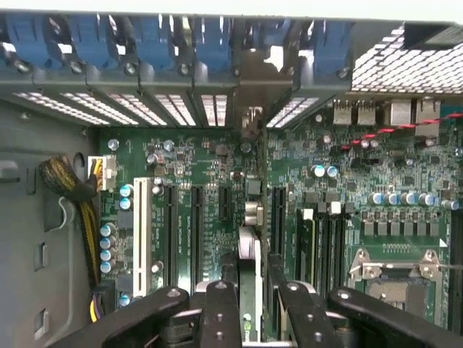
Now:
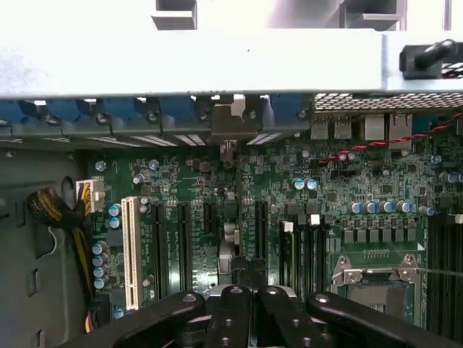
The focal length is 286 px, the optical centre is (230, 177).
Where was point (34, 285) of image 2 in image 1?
[40, 259]
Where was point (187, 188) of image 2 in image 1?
[201, 171]
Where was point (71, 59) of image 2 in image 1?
out of view
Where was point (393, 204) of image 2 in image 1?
[415, 196]
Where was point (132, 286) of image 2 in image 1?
[140, 271]
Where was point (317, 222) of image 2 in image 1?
[338, 211]
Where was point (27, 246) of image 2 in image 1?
[36, 216]
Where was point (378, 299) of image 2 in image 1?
[398, 297]
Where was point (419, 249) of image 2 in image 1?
[441, 245]
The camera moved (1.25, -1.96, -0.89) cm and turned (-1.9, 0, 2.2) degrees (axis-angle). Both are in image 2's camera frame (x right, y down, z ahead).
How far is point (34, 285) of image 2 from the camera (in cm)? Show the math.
In image 1: (40, 259)
Lens distortion: small
Corrected for the turn = (40, 259) rotated by (1.9, 0, -2.2) degrees = (45, 256)
Disparity in y = 256 − 285 = -29 px
Pixels from centre = 256 − 177 = 79 px
Depth = (focal length × move down − pixels from centre × move ahead) / disparity = (286 × (-1.96) − 79 × (-0.89)) / (-29) = (-560.56 − (-70.31)) / (-29) = -490.25 / (-29) = 16.9 cm
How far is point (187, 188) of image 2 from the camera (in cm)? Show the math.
In image 1: (201, 171)
Lens distortion: small
Corrected for the turn = (201, 171) rotated by (1.9, 0, -2.2) degrees = (201, 163)
Disparity in y = 163 − 188 = -25 px
Pixels from centre = 163 − 177 = -14 px
Depth = (focal length × move down − pixels from centre × move ahead) / disparity = (286 × (-1.96) − (-14) × (-0.89)) / (-25) = (-560.56 − 12.46) / (-25) = -573.02 / (-25) = 22.9 cm
